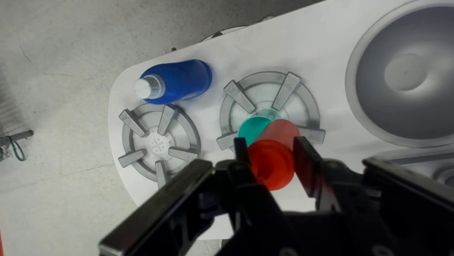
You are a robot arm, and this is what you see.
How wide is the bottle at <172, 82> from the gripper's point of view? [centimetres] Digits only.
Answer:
4.1
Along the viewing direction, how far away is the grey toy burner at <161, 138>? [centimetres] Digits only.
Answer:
39.5
